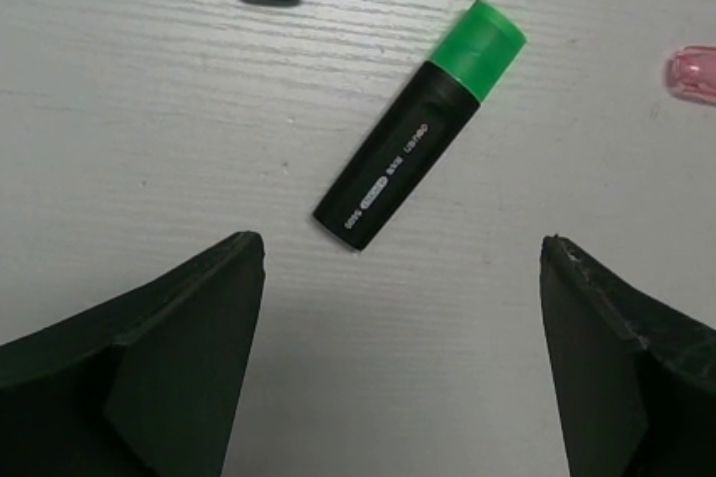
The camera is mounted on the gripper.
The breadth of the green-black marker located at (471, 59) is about 1.0 inches.
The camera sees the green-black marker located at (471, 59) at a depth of 9.8 inches.
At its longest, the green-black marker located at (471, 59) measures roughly 4.1 inches.
